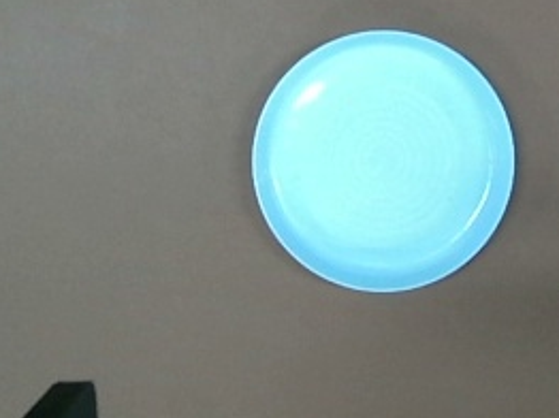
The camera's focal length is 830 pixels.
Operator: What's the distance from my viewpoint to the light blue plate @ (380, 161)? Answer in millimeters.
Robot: 596
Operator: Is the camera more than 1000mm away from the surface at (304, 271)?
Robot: No
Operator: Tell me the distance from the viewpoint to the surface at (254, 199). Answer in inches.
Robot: 24.2
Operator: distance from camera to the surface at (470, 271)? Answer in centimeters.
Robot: 60.4
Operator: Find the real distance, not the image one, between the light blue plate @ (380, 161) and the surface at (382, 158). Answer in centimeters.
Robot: 0.2
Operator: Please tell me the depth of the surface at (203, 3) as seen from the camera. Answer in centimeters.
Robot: 60.2
